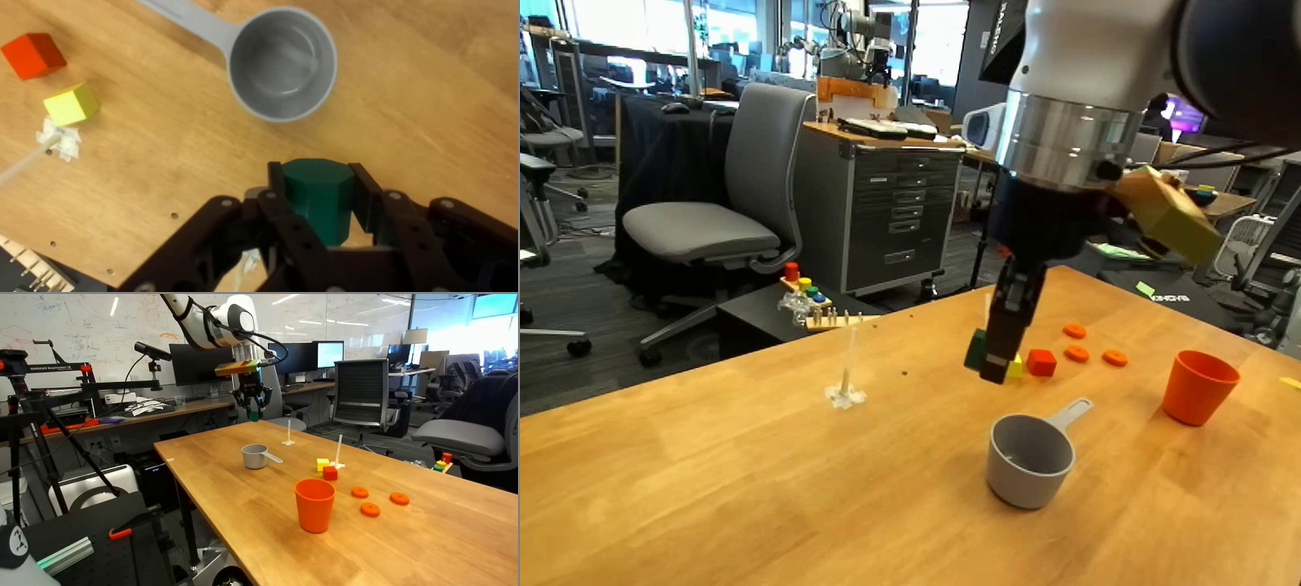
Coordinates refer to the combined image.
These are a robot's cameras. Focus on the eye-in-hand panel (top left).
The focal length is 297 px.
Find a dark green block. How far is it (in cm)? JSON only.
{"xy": [321, 203], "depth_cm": 14.0}
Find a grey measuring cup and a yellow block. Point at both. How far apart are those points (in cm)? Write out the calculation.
Grey measuring cup: pixel (279, 113), depth ≈ 25.7 cm
Yellow block: pixel (71, 106), depth ≈ 28.7 cm
Gap in the image plane ≈ 20.0 cm
Depth gap = 28.7 − 25.7 = 3.0 cm
Distance = √(gap in the image plane² + depth gap²) = √(20.0² + 3.0²) = 20.2 cm
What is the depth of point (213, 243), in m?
0.100
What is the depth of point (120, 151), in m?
0.334
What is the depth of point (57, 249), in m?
0.390
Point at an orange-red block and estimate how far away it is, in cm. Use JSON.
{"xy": [30, 57], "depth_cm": 27.2}
